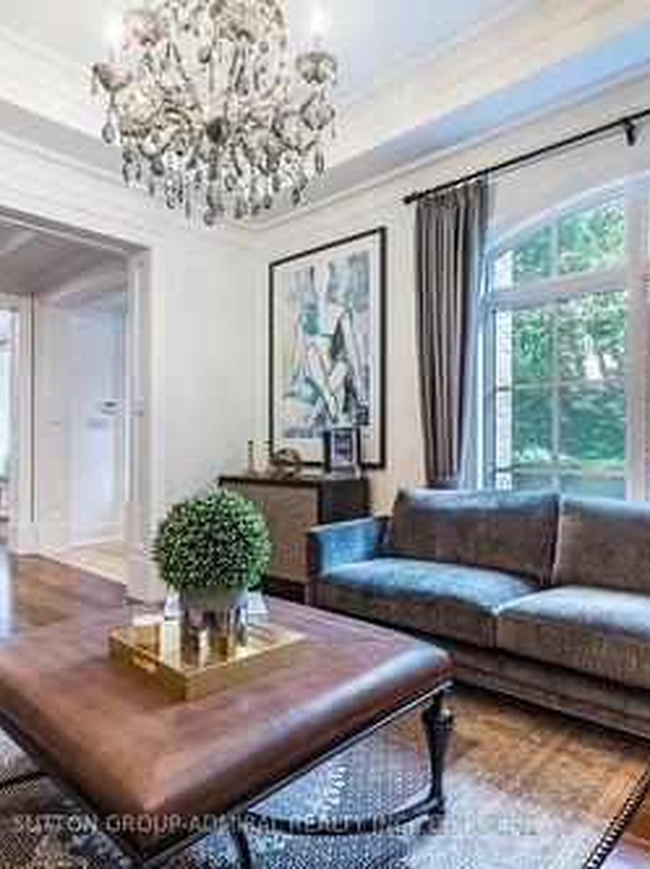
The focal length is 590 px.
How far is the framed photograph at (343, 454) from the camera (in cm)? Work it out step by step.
Opposite edges: (341, 426), (341, 473)
Physical span ≈ 30.7 cm
Span in pixels = 473 - 426 = 47 px
Distance from the camera = focal length · physical span / span in pixels = 590 · 30.7 / 47 = 385.4 cm
